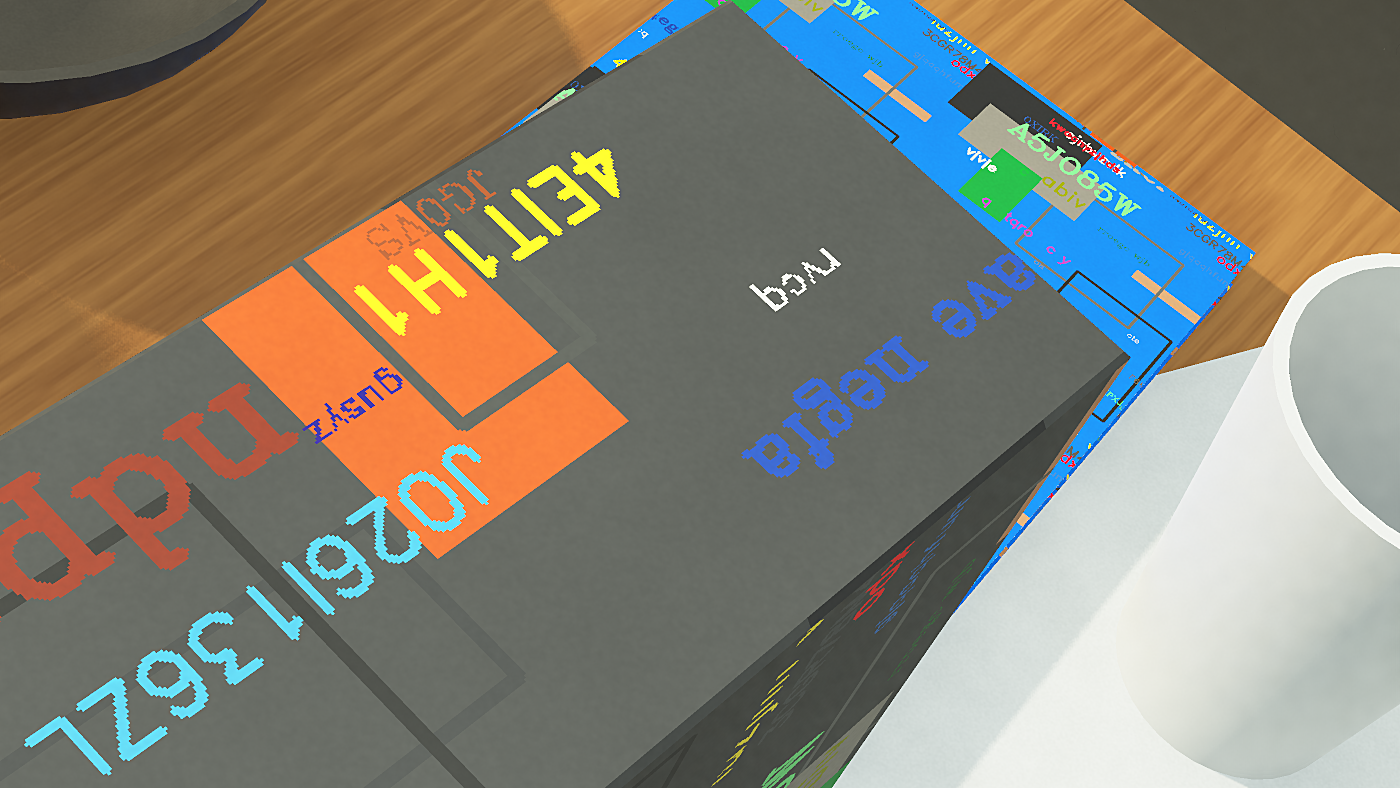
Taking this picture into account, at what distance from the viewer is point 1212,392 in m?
0.546

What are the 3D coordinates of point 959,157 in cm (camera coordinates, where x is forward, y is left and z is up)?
(54.8, -5.8, 5.2)

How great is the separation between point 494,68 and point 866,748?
0.176m

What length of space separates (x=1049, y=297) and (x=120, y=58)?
25.6 centimetres

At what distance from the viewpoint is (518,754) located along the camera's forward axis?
0.697 feet

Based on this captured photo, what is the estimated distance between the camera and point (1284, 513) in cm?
42.5

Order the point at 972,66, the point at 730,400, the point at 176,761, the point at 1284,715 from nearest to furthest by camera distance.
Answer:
the point at 176,761 < the point at 730,400 < the point at 1284,715 < the point at 972,66

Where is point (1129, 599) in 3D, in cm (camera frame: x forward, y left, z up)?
(49.8, -8.7, -4.1)

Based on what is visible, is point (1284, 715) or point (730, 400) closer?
point (730, 400)

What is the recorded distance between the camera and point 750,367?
0.244 m

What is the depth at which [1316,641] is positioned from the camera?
43.9cm

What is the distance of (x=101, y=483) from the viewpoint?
0.217 meters

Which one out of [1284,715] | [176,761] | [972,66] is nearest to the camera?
[176,761]

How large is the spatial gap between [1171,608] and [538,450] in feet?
0.862

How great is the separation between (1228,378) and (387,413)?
13.89 inches

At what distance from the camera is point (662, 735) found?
21.7cm

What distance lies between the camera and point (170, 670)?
0.208 m

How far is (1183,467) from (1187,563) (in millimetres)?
73

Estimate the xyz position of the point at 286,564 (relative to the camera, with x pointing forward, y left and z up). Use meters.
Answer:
(0.217, 0.036, -0.015)

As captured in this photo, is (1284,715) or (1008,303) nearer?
(1008,303)

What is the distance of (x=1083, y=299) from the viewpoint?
0.534 m

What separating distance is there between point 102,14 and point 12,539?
1.073 ft

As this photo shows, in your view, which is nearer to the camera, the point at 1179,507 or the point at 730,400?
the point at 730,400
